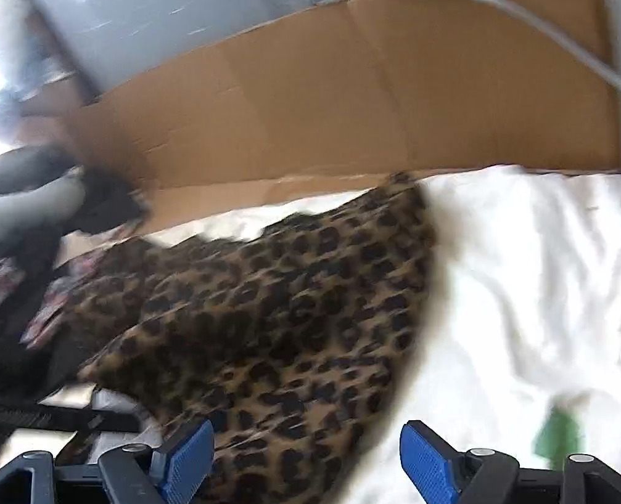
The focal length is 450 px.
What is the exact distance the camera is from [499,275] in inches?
13.28

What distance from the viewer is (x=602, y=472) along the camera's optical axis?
0.069m

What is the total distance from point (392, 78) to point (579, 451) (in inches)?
15.20

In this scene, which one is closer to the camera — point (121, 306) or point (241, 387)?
point (241, 387)

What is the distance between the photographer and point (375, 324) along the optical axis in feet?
1.113

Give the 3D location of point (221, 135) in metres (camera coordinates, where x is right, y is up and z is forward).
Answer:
(-0.132, 0.176, 0.665)

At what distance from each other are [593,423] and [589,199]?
215 mm

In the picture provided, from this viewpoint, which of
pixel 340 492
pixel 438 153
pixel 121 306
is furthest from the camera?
pixel 438 153

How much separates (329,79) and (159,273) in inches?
11.11

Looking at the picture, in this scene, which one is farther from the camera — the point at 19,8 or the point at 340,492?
the point at 19,8

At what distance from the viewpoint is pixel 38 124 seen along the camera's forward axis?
79.8 cm

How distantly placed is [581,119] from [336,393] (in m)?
0.332

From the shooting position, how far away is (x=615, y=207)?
33.0 centimetres

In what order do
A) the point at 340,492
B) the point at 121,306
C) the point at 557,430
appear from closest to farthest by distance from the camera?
1. the point at 557,430
2. the point at 340,492
3. the point at 121,306

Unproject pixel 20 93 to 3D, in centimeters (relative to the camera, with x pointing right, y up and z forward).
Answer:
(-52.8, 31.0, 68.5)

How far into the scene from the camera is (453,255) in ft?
1.229

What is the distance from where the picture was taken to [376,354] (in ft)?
1.055

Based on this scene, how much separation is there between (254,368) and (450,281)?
0.171m

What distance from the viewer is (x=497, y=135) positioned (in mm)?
432

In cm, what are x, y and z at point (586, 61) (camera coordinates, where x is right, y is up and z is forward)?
(23.5, 17.4, 32.0)

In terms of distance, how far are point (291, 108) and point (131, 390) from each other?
38.2 cm

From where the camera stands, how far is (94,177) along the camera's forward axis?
32.16 inches

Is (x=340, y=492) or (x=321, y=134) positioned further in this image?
(x=321, y=134)
